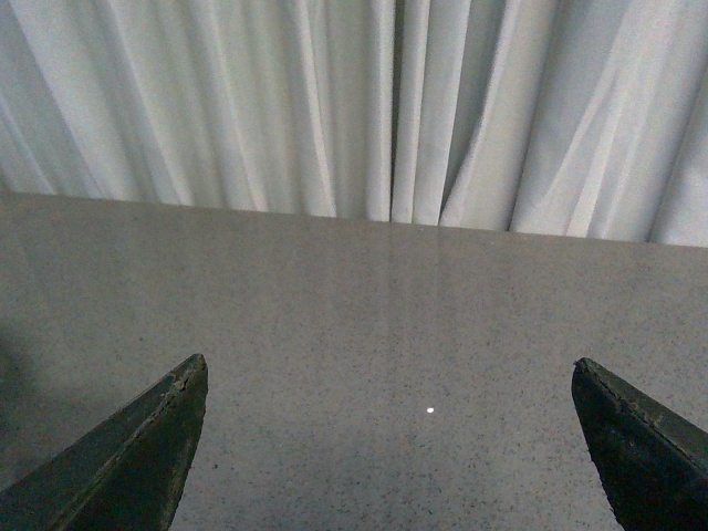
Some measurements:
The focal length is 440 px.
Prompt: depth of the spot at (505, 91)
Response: 53.9 centimeters

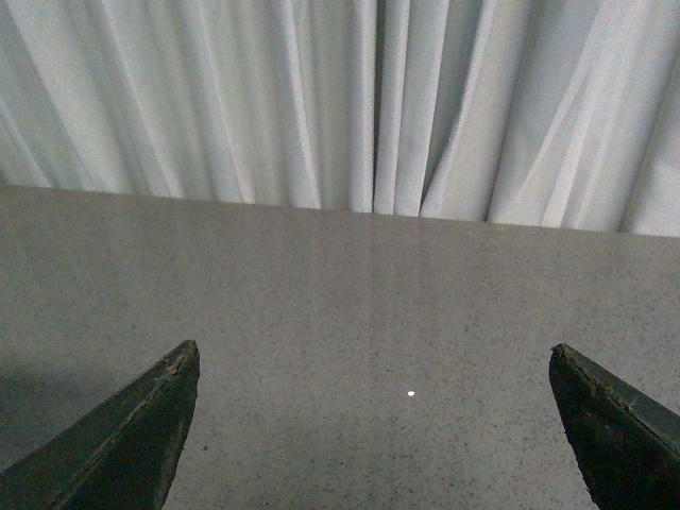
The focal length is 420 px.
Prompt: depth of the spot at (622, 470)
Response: 7.7 centimeters

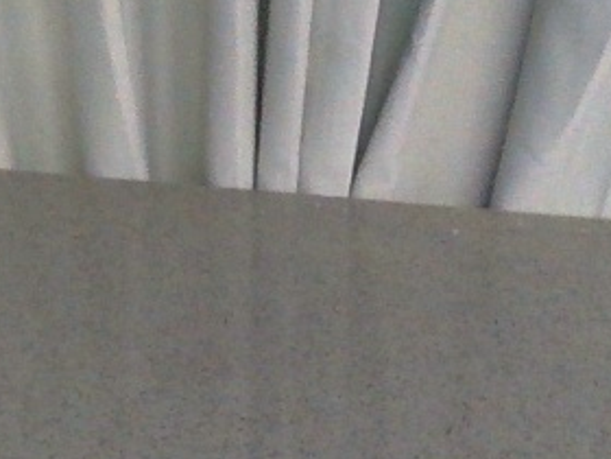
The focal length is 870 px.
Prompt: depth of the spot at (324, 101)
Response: 63.9 centimeters

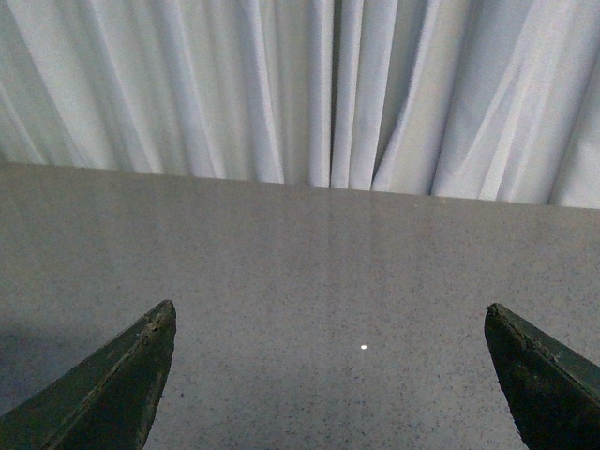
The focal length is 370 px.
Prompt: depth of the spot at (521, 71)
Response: 48.4 centimeters

